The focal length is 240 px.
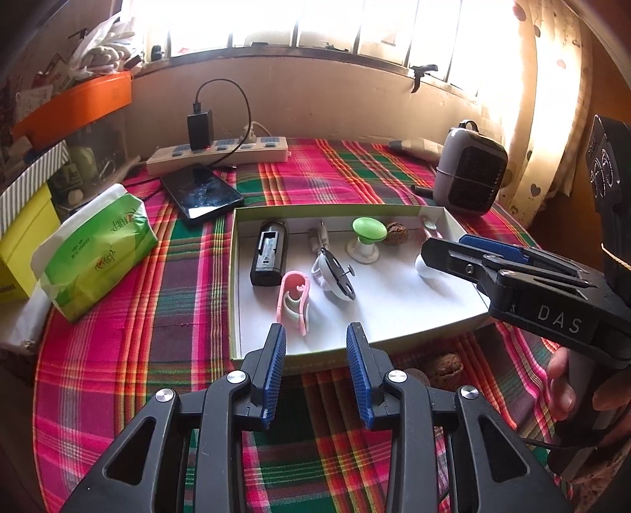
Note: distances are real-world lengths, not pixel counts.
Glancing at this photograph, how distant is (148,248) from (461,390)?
26.7 cm

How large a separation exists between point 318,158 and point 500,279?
0.398 meters

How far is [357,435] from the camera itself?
126 millimetres

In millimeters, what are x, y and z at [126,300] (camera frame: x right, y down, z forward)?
(-171, 29, 170)

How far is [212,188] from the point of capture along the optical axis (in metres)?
0.285

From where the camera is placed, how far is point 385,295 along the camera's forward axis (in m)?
0.205

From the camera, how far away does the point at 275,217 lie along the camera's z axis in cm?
22.7

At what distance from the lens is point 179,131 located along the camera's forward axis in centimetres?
41.8

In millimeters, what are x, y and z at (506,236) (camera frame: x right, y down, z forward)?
(329, -55, 319)

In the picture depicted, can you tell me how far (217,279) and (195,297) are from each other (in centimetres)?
2.6

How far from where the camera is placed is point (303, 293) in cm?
17.4

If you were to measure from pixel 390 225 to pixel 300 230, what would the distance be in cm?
9.2

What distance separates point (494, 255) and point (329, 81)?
1.732 ft

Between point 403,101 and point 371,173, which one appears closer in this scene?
point 371,173

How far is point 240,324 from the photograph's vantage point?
17.0 cm

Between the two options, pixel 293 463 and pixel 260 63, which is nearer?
pixel 293 463

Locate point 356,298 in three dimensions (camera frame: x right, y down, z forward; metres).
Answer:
(0.035, 0.025, 0.199)

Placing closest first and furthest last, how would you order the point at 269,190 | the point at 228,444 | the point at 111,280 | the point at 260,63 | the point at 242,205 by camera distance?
the point at 228,444
the point at 111,280
the point at 242,205
the point at 269,190
the point at 260,63

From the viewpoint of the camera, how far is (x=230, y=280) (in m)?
0.155

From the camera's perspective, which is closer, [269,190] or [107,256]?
[107,256]

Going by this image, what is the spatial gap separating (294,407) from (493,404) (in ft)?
0.530

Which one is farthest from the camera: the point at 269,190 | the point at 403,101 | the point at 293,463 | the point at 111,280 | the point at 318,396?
the point at 403,101

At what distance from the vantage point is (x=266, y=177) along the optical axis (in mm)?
326
